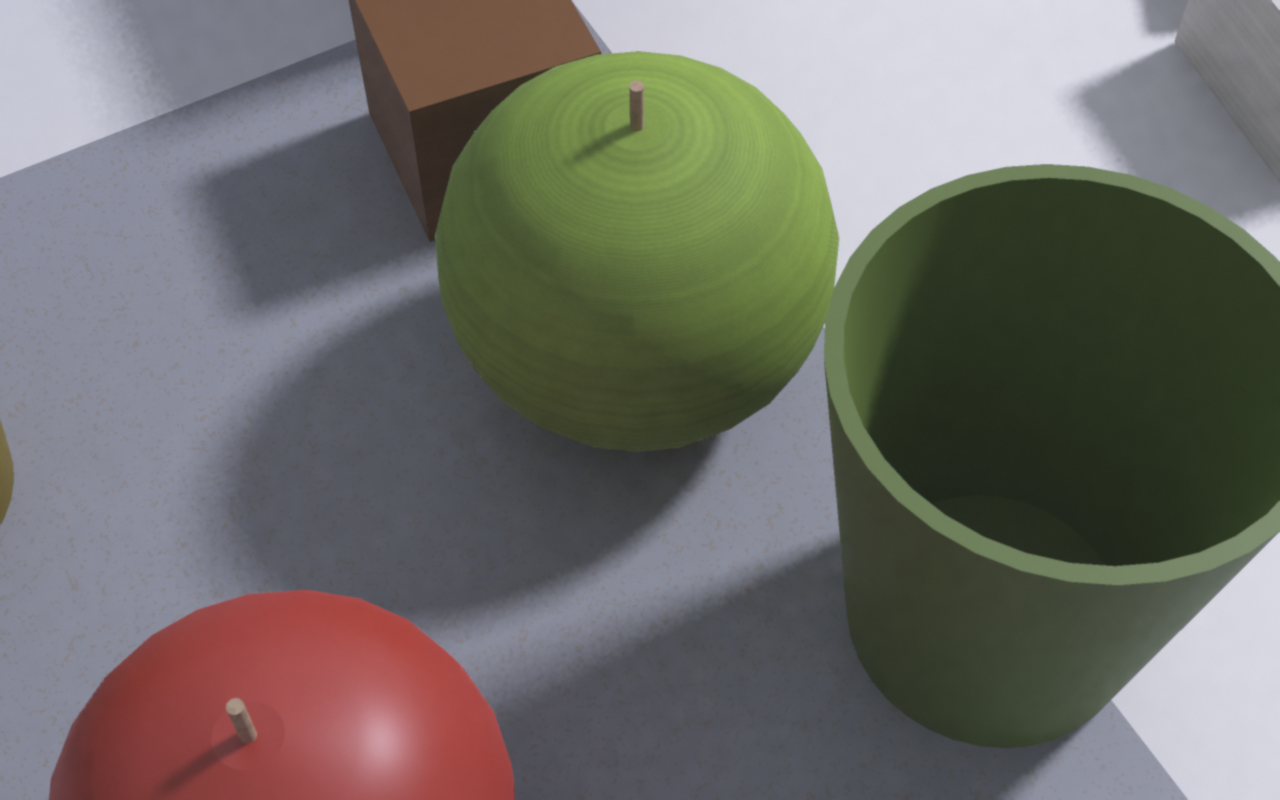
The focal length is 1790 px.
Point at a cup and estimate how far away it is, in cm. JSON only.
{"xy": [1047, 438], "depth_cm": 34.1}
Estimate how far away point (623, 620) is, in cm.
34.6
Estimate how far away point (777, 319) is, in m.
0.324
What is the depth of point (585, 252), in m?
0.313
